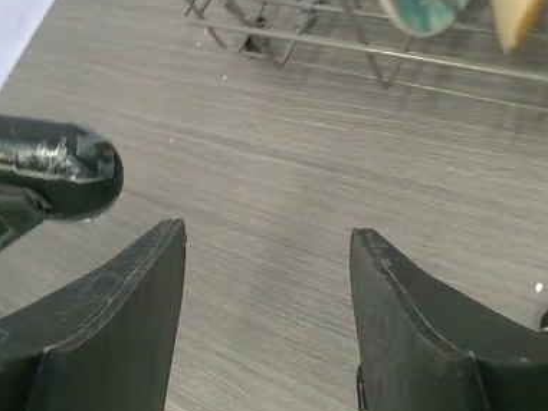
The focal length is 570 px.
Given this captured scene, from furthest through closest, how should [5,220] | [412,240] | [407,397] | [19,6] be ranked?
[19,6]
[412,240]
[5,220]
[407,397]

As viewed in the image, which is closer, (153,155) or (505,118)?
(505,118)

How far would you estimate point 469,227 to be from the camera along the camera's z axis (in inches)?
14.20

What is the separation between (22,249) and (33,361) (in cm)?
49.9

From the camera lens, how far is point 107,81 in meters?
0.557

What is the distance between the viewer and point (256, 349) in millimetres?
390

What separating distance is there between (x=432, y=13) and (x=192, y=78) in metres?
0.239

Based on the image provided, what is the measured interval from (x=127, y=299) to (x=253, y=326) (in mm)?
307

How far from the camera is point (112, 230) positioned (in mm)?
481

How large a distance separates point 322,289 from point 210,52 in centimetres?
25.3

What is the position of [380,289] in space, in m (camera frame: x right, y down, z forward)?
(0.021, 0.016, 0.111)

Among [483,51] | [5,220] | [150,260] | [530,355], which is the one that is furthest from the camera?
[483,51]

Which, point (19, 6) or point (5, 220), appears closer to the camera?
point (5, 220)

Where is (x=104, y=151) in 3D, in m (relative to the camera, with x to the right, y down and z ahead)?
(-0.062, -0.020, 0.204)

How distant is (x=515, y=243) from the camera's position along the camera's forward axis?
346 millimetres

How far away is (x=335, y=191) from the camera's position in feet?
1.340

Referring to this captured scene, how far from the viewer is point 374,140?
1.348 feet

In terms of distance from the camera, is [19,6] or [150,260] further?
[19,6]

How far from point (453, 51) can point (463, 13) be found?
31 mm

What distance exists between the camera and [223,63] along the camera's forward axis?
50.2cm

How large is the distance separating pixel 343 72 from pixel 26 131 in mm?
296

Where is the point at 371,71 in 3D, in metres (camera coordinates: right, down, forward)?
(0.076, -0.105, 0.434)

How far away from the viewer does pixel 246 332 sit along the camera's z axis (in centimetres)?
39.7
